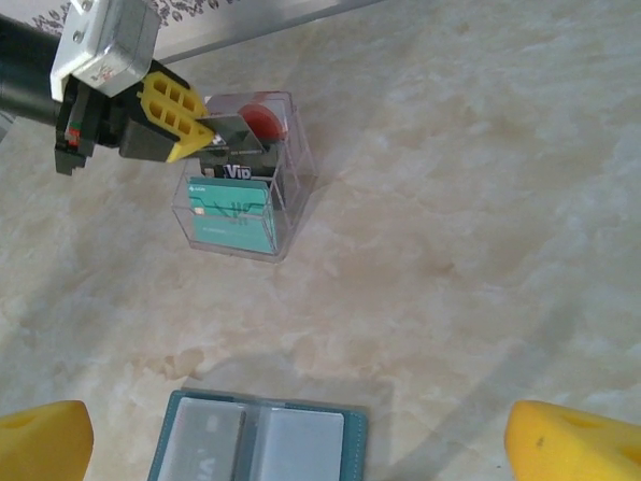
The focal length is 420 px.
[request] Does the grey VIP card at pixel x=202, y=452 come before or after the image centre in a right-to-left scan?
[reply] after
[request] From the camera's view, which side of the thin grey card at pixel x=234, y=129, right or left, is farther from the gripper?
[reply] left
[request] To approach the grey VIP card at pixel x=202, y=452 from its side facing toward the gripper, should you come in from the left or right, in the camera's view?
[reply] right
